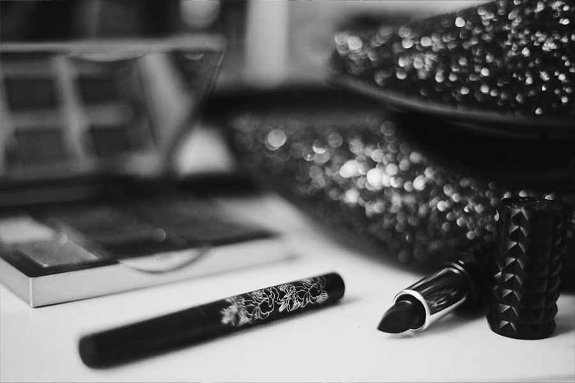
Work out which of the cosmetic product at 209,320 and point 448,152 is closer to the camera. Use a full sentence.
Looking at the cosmetic product at 209,320 and point 448,152, what sits nearer the lens is the cosmetic product at 209,320.
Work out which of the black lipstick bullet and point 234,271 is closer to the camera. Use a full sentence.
Looking at the black lipstick bullet and point 234,271, what sits nearer the lens is the black lipstick bullet.
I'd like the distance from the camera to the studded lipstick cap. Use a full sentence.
The estimated depth of the studded lipstick cap from the camera is 27.3 centimeters.
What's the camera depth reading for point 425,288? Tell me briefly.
Looking through the camera, point 425,288 is about 28.0 centimeters away.
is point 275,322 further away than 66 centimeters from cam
no
